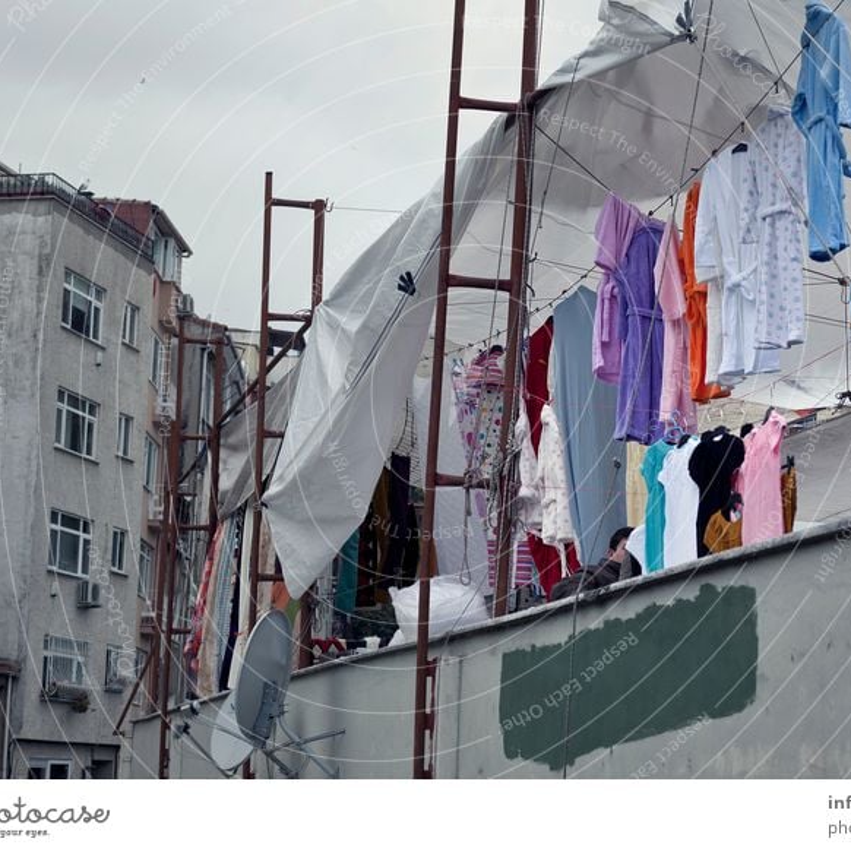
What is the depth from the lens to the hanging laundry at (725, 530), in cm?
854.7
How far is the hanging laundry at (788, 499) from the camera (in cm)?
887.5
